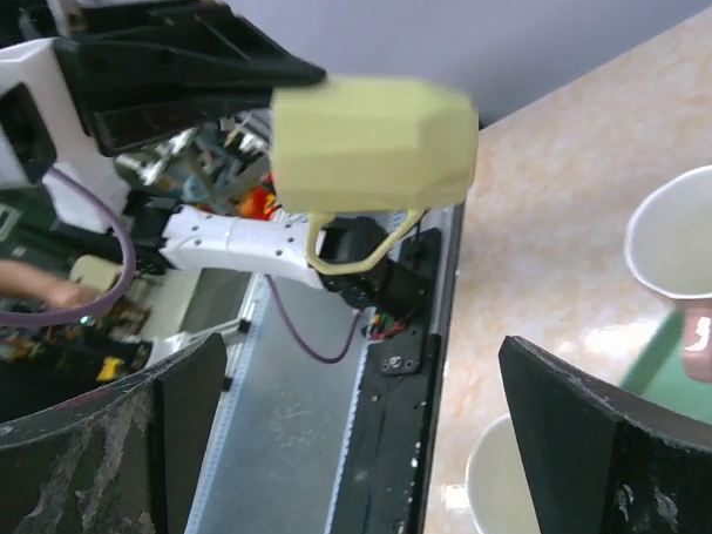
(1) How far apart sideways are the gripper tips and the mug seen at <689, 231>, and in what direction?
Solution: About 198 millimeters right.
(2) How far ahead of the fingertips is the mug seen at <689, 231>, measured along the gripper's pointing direction?
Solution: Roughly 124 millimeters ahead of the tips.
